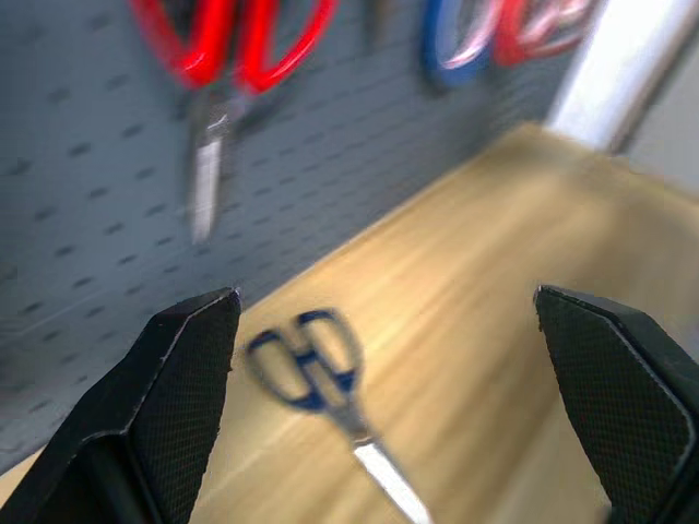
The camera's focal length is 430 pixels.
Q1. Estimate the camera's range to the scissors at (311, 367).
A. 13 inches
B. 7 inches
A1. A.

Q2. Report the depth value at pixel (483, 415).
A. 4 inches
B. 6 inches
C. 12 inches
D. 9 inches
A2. C.

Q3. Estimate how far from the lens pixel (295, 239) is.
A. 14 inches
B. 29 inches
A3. A.

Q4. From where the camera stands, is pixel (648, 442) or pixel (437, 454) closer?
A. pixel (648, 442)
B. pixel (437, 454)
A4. A.

